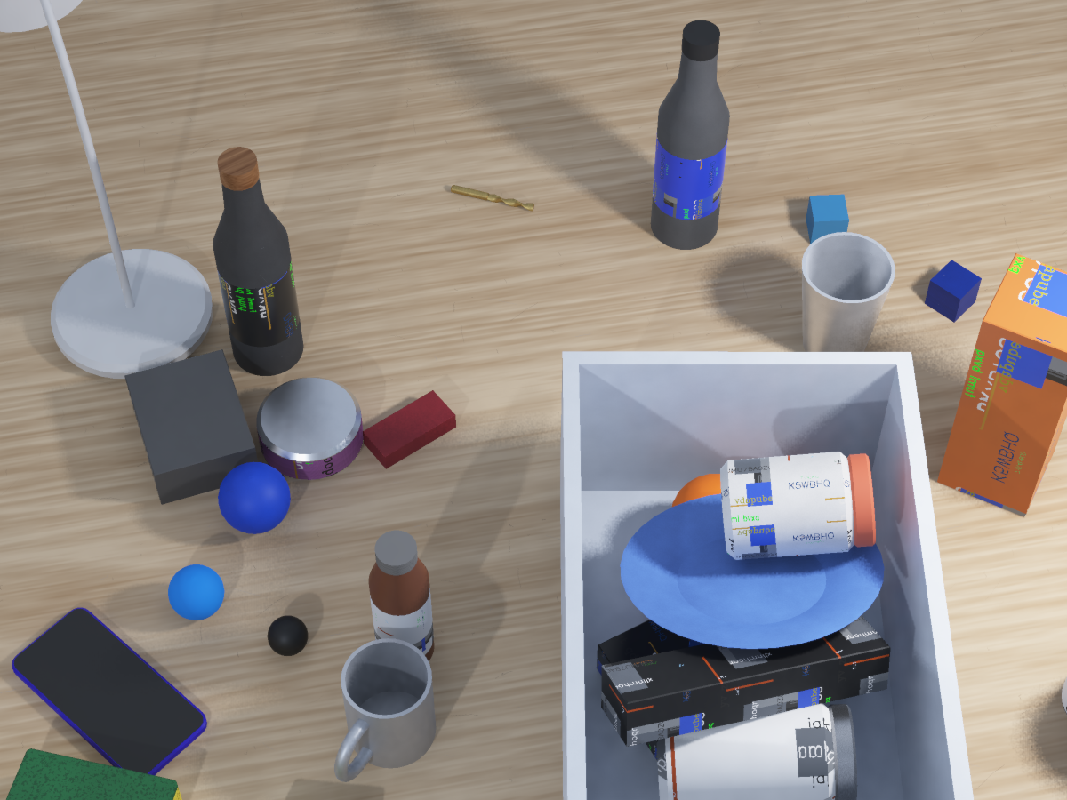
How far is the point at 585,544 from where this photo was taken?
162.9 cm

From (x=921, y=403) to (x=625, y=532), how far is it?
0.928 feet

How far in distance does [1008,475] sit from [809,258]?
0.24m

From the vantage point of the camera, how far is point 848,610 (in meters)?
1.44

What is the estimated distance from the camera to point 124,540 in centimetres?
163.4

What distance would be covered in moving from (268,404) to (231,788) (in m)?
0.33

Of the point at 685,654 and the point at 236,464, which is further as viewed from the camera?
the point at 236,464

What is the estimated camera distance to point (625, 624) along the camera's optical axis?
5.201 ft

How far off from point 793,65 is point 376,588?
2.448ft

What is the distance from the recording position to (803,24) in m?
1.99

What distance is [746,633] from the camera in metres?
1.42

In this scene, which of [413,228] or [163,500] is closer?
[163,500]

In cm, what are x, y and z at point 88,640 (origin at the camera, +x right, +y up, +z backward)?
(-34.0, -18.4, -157.0)

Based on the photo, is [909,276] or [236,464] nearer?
[236,464]

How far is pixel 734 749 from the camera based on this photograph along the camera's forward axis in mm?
1401

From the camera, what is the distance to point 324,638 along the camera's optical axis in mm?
1581

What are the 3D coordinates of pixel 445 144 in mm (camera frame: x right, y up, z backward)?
(-81, 235, -1892)

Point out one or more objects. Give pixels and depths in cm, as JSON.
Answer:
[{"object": "block", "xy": [409, 429], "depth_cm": 167.7}, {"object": "bottle", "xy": [401, 593], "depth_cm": 147.8}]
